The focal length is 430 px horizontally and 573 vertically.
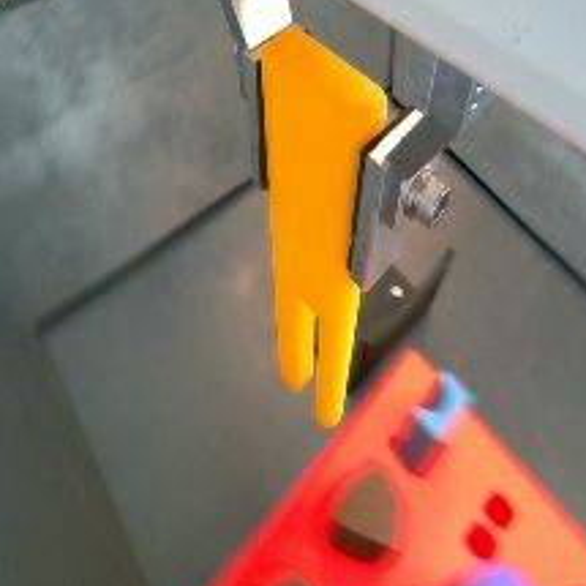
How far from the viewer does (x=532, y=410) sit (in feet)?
1.342

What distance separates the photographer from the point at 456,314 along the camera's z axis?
452mm

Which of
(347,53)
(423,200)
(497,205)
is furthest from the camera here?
(347,53)

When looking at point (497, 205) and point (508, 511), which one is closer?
point (508, 511)

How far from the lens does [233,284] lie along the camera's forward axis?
450 mm

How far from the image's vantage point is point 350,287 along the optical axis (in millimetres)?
159

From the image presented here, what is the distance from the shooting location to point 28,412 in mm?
336

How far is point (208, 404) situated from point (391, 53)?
0.454m

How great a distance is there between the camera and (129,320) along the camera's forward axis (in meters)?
0.422

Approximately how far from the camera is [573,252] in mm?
484

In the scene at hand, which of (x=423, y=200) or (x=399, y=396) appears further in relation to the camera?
(x=399, y=396)

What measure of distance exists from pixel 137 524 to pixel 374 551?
0.631 feet

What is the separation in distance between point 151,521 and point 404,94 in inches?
19.89

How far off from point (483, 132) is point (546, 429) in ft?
0.941

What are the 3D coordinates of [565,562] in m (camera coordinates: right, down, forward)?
(0.195, 0.145, 0.301)

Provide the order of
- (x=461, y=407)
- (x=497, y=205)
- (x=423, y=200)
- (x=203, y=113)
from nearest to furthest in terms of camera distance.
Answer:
1. (x=423, y=200)
2. (x=461, y=407)
3. (x=203, y=113)
4. (x=497, y=205)

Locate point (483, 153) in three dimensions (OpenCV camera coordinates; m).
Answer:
(0.242, -0.132, 0.539)

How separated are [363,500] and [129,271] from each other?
307 mm

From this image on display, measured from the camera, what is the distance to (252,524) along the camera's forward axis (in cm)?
34.6

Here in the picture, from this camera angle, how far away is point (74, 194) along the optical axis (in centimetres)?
41.3

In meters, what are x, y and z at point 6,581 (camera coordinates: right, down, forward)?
(-0.171, 0.130, 0.253)

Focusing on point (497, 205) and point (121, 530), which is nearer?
point (121, 530)

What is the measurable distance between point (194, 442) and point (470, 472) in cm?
22.7
